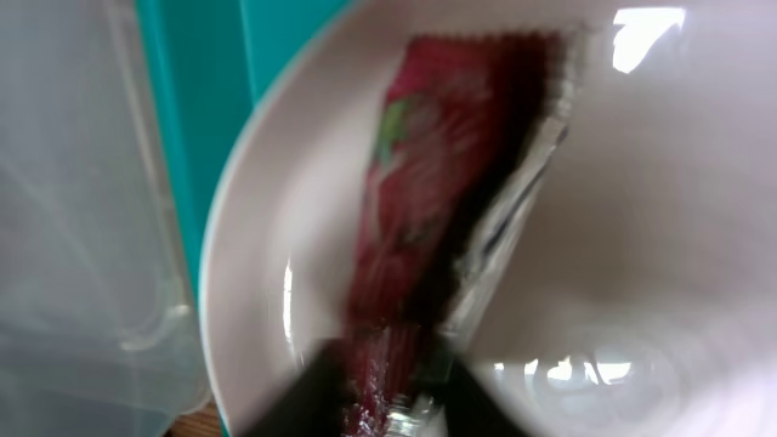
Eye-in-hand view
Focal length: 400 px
For alignment with the white plate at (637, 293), is a rightward move of the end effector required? Yes or no? Answer: yes
